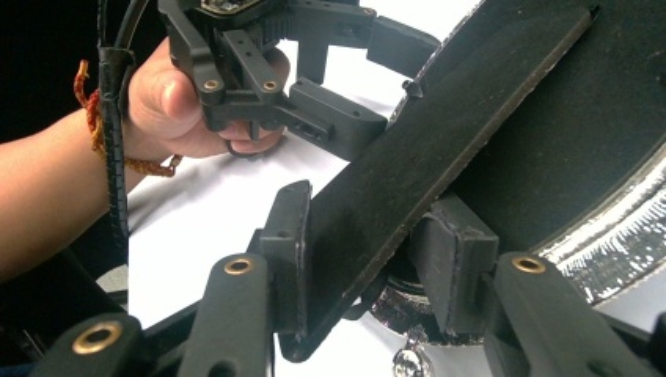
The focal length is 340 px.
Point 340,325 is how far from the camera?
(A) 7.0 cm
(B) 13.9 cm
B
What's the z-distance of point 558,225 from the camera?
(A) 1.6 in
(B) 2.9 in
B
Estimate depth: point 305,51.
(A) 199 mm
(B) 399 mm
A
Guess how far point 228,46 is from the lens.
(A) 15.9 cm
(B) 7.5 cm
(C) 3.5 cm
A
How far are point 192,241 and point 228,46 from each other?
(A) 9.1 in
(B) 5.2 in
B
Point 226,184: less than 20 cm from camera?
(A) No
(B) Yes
A
